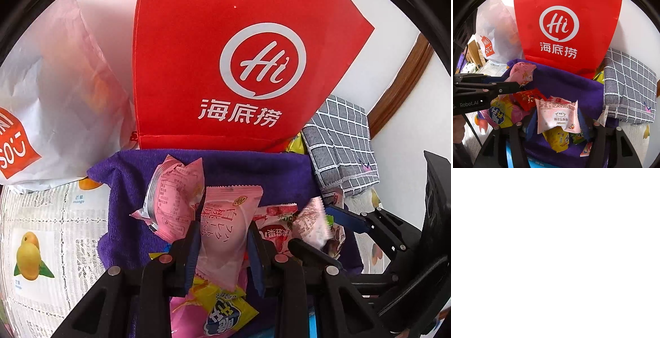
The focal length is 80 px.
How far into the scene is the yellow packet at <559, 139>, counting from the camera (centimetres)? Just the number.
11.2
For my depth test, please say which of the point at <587, 109> and the pale pink cake packet at <556, 113> is the farther object.
point at <587, 109>
Checking: how far is the point at <613, 61> from my camera right now (centimetres)? Just the number.
19.7
Work out how far the point at <586, 117> is from the camera's viewpoint. [centimetres] Just the number.
8.5
Is the distance from the camera to the point at <539, 53> smaller than the distance from the camera to the point at <577, 131>? True or false?
False
For this image, determine the depth of the point at <558, 63>. [centimetres] Just the number.
21.0
From where this photo was taken, how far away is the point at <624, 105> (centimetres)? Just the number.
13.7
